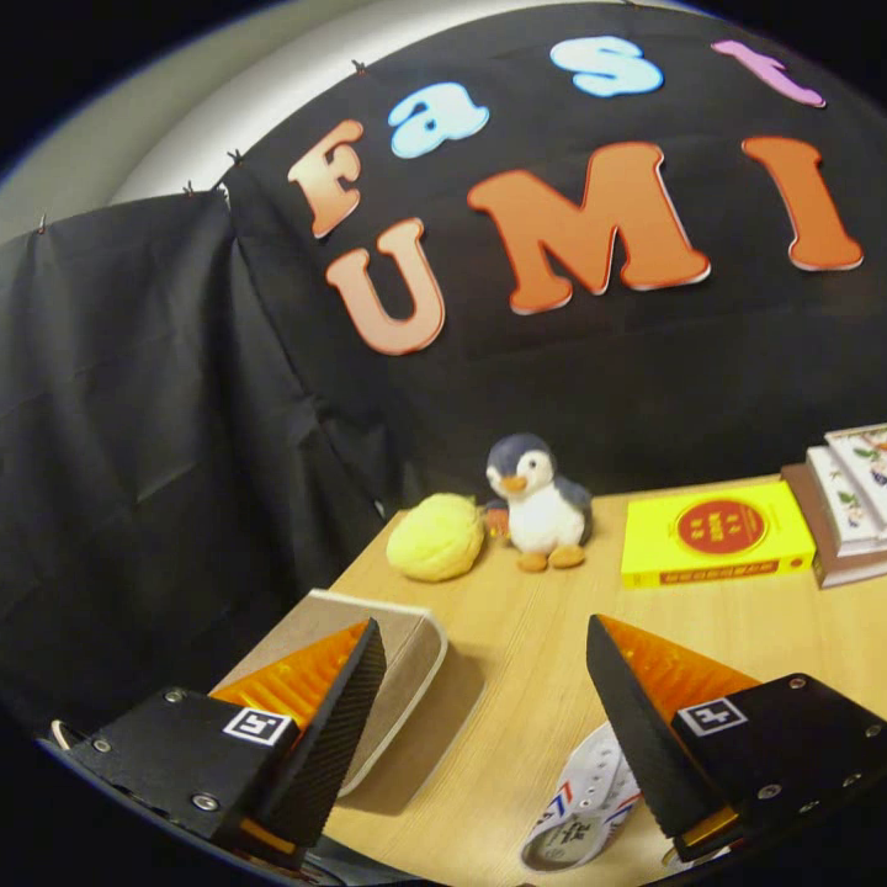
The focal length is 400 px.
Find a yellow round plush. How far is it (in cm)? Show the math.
Position in the image: (436, 537)
Edge pixels: (394, 528), (481, 546)
Apparent size = √((481 − 394)² + (546 − 528)²) = 89 px
True size ≈ 14.7 cm
Distance = focal length × true size ÷ apparent size = 400 × 14.7 ÷ 89 = 66.1 cm
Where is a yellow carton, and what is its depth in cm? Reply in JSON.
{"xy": [710, 534], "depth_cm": 48.7}
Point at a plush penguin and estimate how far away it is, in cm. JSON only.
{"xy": [546, 500], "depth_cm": 59.8}
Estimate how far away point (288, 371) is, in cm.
107.4
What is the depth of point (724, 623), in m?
0.38
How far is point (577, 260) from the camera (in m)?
0.62
